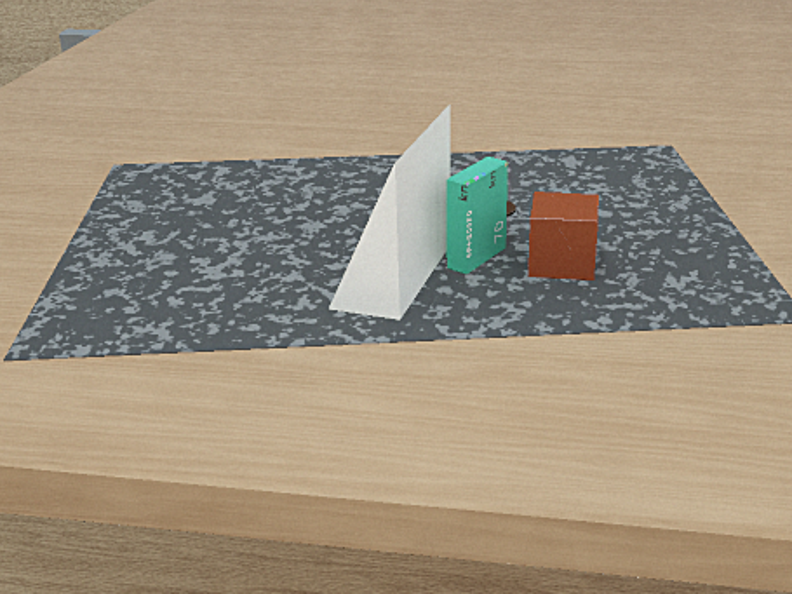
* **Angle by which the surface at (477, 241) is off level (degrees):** 90
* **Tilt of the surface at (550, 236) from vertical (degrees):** 0
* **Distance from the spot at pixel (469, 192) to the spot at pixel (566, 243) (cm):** 5.8
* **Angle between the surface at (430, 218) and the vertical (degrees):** 0
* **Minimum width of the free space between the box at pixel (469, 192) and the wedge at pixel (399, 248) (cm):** 0.7
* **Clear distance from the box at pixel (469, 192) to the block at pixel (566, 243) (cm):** 1.5
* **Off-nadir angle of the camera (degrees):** 61
